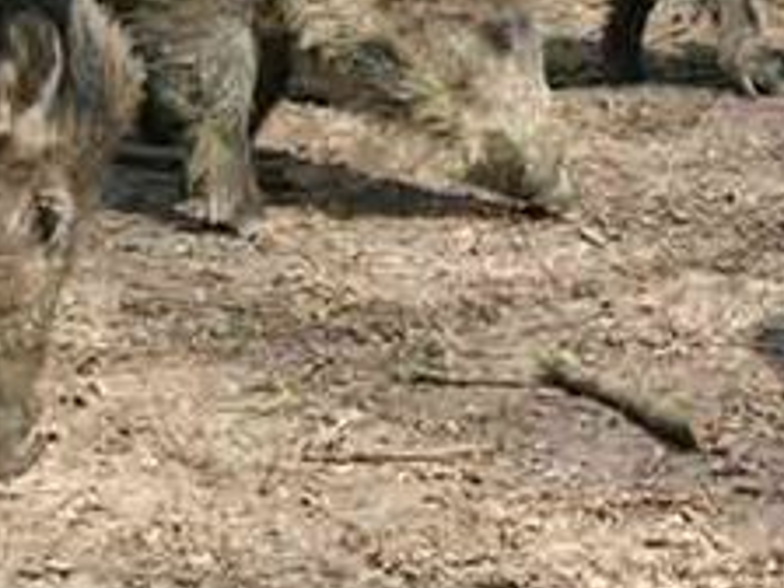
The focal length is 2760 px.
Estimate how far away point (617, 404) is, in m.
5.430
